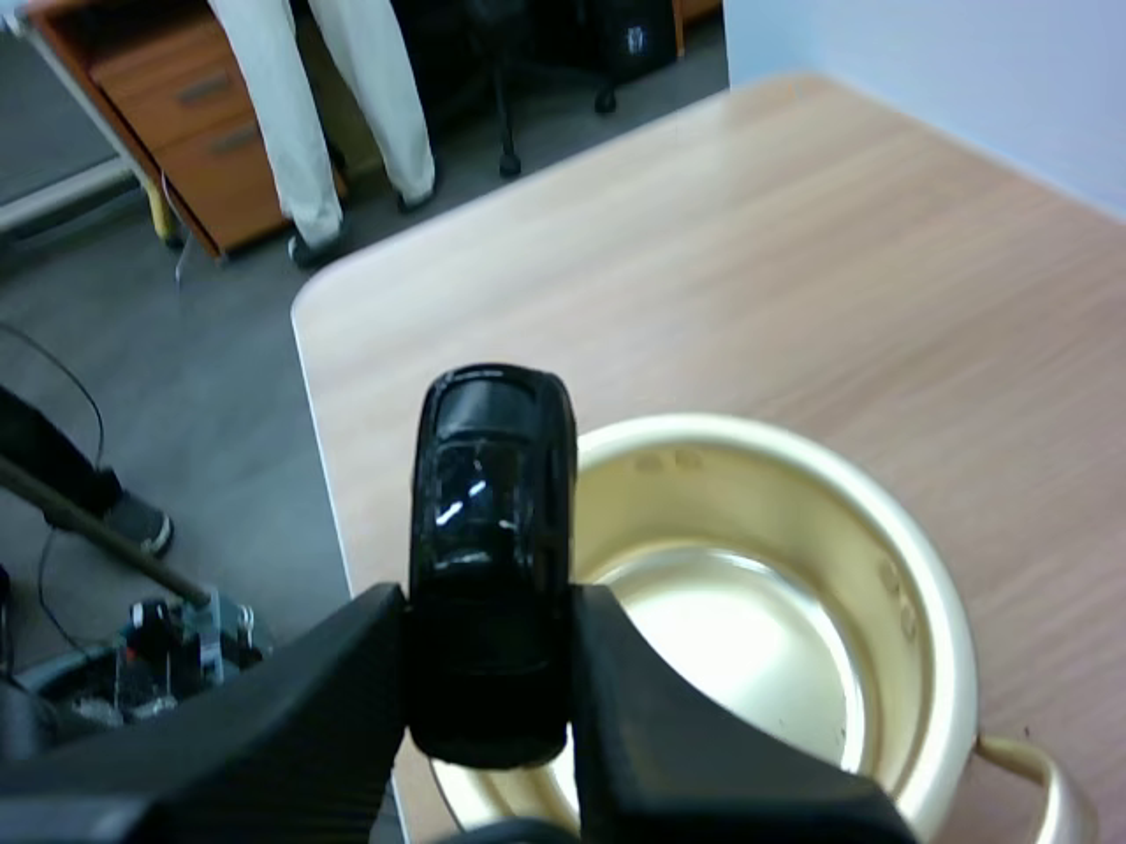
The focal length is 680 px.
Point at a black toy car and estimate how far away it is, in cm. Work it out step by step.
Location: (495, 554)
Edge pixels: (485, 767), (496, 365)
Span in the image = sqrt((496 - 485)^2 + (767 - 365)^2) = 402 px
Actual span ≈ 6.8 cm
Depth = focal length * actual span / span in the image = 680 * 6.8 / 402 = 11.5 cm
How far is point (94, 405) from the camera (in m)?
1.490
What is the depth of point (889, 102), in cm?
47.3
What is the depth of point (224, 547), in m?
1.155
